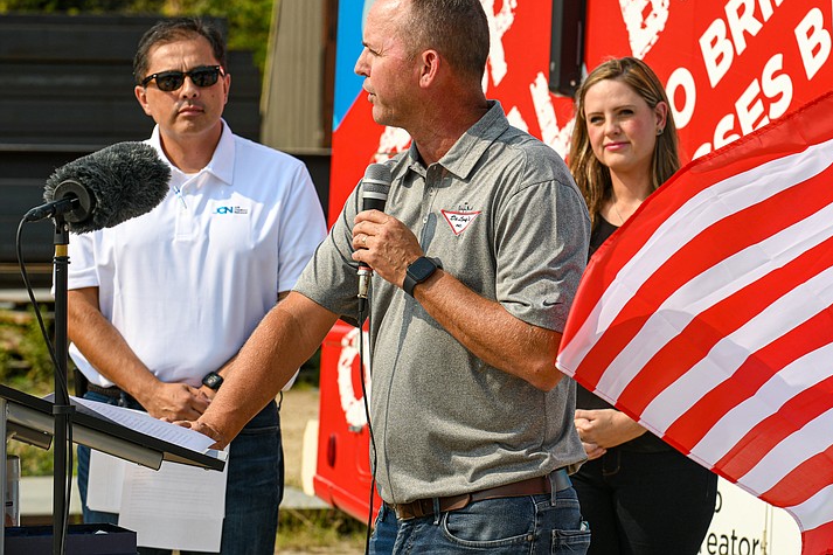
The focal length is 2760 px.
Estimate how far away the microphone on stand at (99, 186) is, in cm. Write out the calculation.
Opposite edges: (28, 218), (167, 163)
Actual span: about 31.0 cm
Span in pixels = sqrt((167 - 28)^2 + (218 - 163)^2) = 149 px
Distance from the camera = focal length * actual span / span in pixels = 2760 * 31.0 / 149 = 574.2 cm
